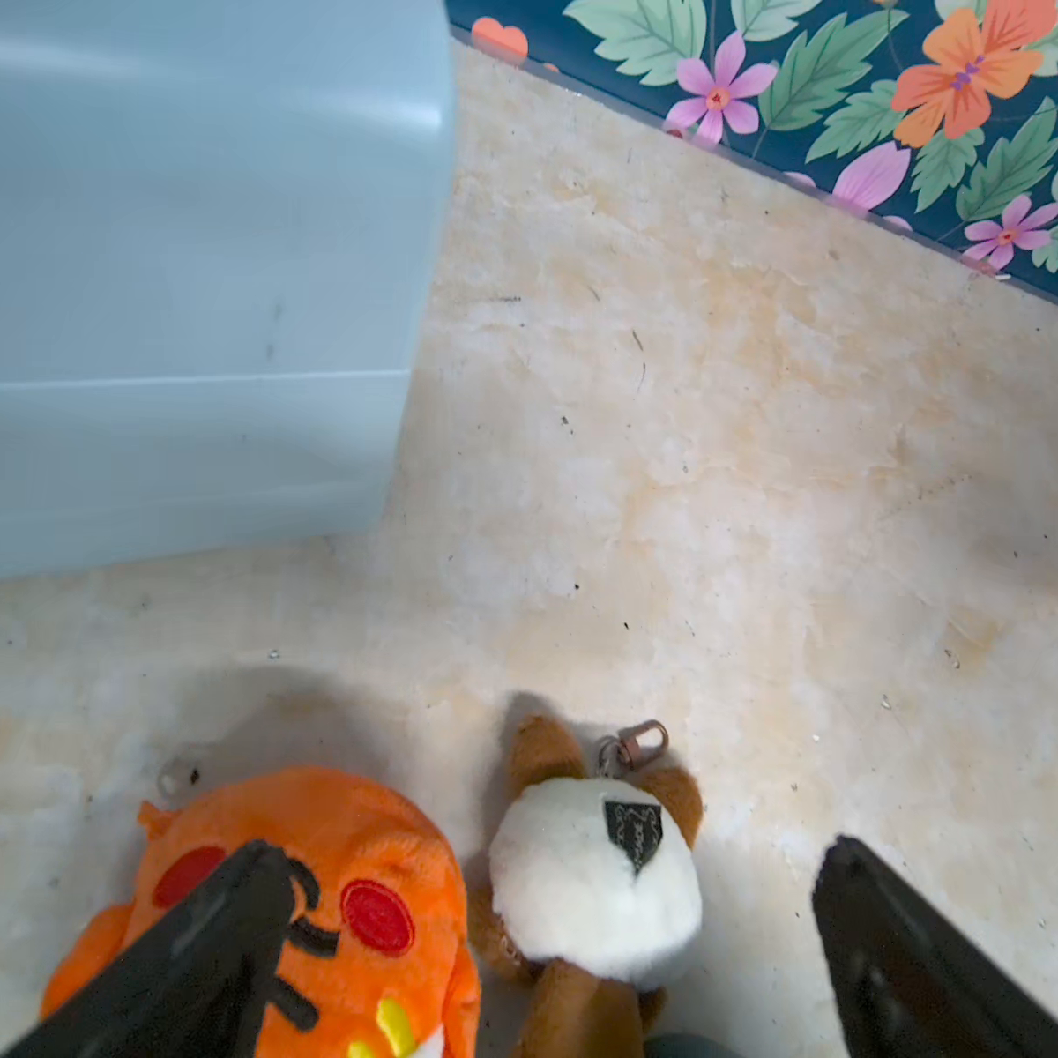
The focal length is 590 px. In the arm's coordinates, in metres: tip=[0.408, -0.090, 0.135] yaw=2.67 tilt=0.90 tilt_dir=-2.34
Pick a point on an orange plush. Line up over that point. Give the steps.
Orange plush: at (376, 960)
Where the gripper would land: (440, 823)
Gap right in the picture ≈ -0.022 m
Gap up in the picture ≈ -0.023 m
Picture right, in the arm's axes = (cos(yaw), sin(yaw)) = (cos(2.67), sin(2.67)) = (-0.891, 0.454)
Picture up, in the arm's axes = (-sin(yaw), cos(yaw)) = (-0.454, -0.891)
Move = gap right × picture right + gap up × picture up = -0.022 × (-0.891, 0.454) + (-0.023) × (-0.454, -0.891) = (0.030, 0.011) m
New position = tip + move = (0.408, -0.090) + (0.030, 0.011) = (0.438, -0.079) m
Length of the move = √(0.030² + 0.011²) = 0.032 m
Lined up before moving (within 0.02 m)? 0.032 ≥ 0.02, so no
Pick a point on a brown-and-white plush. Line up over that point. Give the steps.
Brown-and-white plush: at (587, 909)
Where the gripper would land: (440, 823)
Gap right in the picture ≈ 0.038 m
Gap up in the picture ≈ -0.020 m
Picture right, in the arm's axes = (cos(yaw), sin(yaw)) = (cos(2.67), sin(2.67)) = (-0.891, 0.454)
Picture up, in the arm's axes = (-sin(yaw), cos(yaw)) = (-0.454, -0.891)
Move = gap right × picture right + gap up × picture up = 0.038 × (-0.891, 0.454) + (-0.020) × (-0.454, -0.891) = (-0.025, 0.035) m
New position = tip + move = (0.408, -0.090) + (-0.025, 0.035) = (0.383, -0.055) m
Length of the move = √((-0.025)² + 0.035²) = 0.043 m
Lined up before moving (within 0.02 m)? 0.043 ≥ 0.02, so no
